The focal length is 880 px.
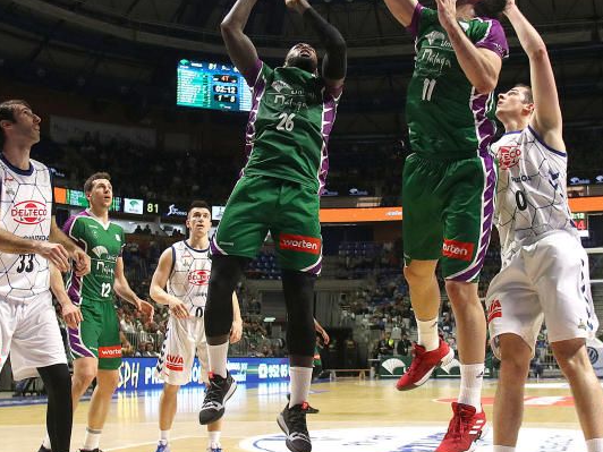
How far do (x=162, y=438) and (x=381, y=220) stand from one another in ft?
93.9

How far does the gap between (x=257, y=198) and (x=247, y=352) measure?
2217cm

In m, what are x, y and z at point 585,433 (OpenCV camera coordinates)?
(1.52, 1.11, 4.72)

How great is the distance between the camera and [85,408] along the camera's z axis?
14841 millimetres

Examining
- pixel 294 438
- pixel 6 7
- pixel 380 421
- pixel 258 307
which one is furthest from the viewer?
pixel 258 307

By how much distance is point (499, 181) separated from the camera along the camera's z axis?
17.1 feet

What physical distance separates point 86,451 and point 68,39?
82.3 ft

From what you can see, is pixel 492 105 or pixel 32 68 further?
pixel 32 68

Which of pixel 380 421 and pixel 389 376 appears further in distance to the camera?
pixel 389 376

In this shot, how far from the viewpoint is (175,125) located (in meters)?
38.0

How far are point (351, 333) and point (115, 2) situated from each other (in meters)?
14.7

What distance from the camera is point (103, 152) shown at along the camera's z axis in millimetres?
34449

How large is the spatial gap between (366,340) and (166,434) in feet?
83.6

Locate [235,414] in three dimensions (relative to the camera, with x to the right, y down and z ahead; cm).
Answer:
(-103, 292, 1382)

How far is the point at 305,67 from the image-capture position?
5653 mm

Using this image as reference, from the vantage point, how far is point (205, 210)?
8960 mm

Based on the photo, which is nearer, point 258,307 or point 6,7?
point 6,7

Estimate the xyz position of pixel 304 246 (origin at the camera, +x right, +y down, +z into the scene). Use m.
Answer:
(0.02, 0.12, 5.20)

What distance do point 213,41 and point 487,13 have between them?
2630 centimetres

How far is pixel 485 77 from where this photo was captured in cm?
506

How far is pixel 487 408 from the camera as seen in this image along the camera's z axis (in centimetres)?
1333

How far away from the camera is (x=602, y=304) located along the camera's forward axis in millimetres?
33621

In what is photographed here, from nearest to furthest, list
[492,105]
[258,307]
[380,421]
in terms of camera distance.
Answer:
[492,105]
[380,421]
[258,307]
